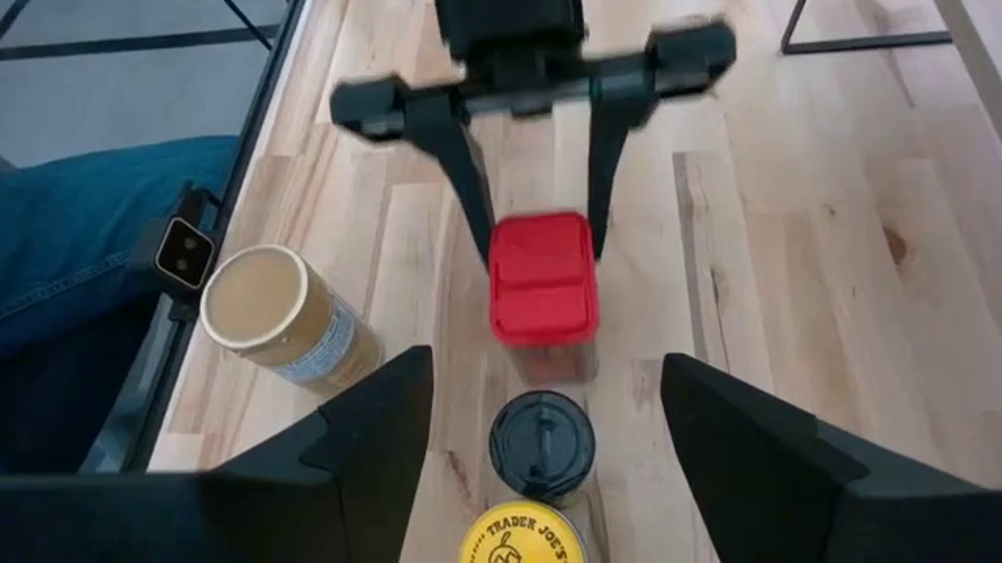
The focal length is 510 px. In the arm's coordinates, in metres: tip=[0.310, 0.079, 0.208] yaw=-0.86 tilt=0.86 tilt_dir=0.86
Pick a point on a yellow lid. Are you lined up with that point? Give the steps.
Yellow lid: pixel (520, 534)
Spot straight below the gripper: (576, 457)
Offset right in the picture: about -0.022 m
Offset up in the picture: about -0.029 m
Picture right, in the arm's axes = (cos(yaw), sin(yaw)) = (cos(-0.86), sin(-0.86)) = (0.652, -0.758)
Picture up, in the arm's axes = (-sin(yaw), cos(yaw)) = (0.758, 0.652)
Move = offset right * picture right + offset up * picture up = -0.022 * (0.652, -0.758) + (-0.029) * (0.758, 0.652) = (-0.036, -0.002) m
Goal = tip + move = (0.310, 0.079) + (-0.036, -0.002) = (0.274, 0.077) m
Length of the move = sqrt((-0.036)^2 + (-0.002)^2) = 0.036 m
Lined up (within 0.02 m)? 0.036 >= 0.02, so no
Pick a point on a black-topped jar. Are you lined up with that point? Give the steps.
Black-topped jar: pixel (540, 430)
Spot straight below the gripper: (576, 457)
Offset right in the picture: about -0.014 m
Offset up in the picture: about 0.010 m
Picture right, in the arm's axes = (cos(yaw), sin(yaw)) = (cos(-0.86), sin(-0.86)) = (0.652, -0.758)
Picture up, in the arm's axes = (-sin(yaw), cos(yaw)) = (0.758, 0.652)
Move = offset right * picture right + offset up * picture up = -0.014 * (0.652, -0.758) + 0.010 * (0.758, 0.652) = (-0.002, 0.017) m
Goal = tip + move = (0.310, 0.079) + (-0.002, 0.017) = (0.308, 0.096) m
Length of the move = sqrt((-0.002)^2 + 0.017^2) = 0.017 m
Lined up (within 0.02 m)? 0.017 < 0.02, so yes
